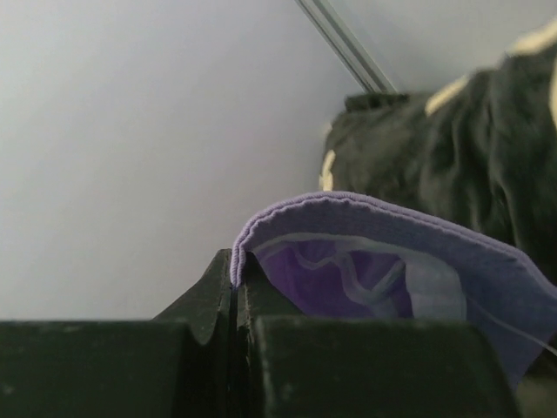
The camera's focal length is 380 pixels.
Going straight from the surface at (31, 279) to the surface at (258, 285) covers 671 millimeters.
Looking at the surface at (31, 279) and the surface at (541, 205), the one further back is the surface at (31, 279).
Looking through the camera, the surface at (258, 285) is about 103 millimeters away.
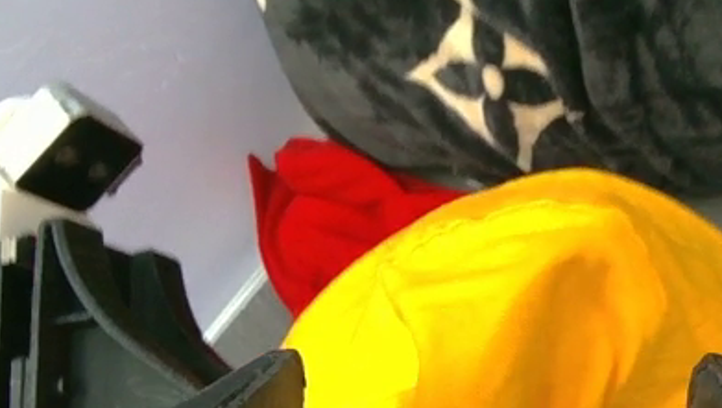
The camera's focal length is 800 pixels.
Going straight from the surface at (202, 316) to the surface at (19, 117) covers 532 millimeters.
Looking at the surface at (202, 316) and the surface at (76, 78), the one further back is the surface at (202, 316).
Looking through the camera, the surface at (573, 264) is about 159 millimeters away.
